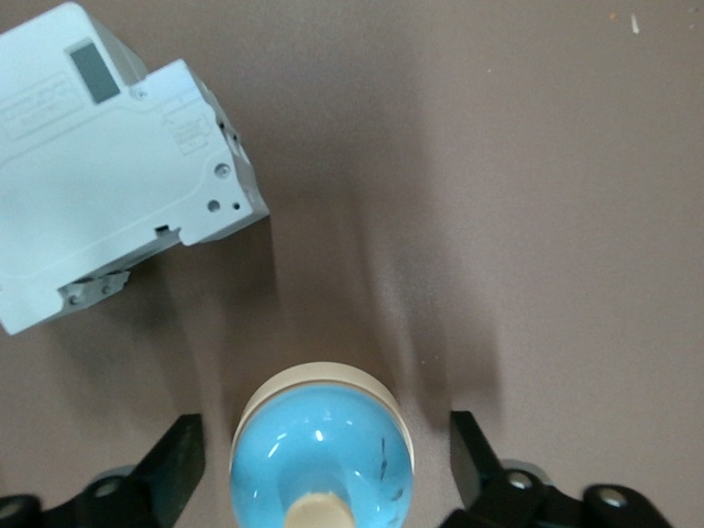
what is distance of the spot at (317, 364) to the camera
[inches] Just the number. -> 5.9
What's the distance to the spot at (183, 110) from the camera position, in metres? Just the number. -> 0.107
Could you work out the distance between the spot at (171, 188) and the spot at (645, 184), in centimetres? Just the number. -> 15.8
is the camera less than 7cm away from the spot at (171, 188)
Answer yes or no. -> no
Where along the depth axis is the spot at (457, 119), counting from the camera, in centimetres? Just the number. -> 14.5
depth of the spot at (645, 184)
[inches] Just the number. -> 6.0
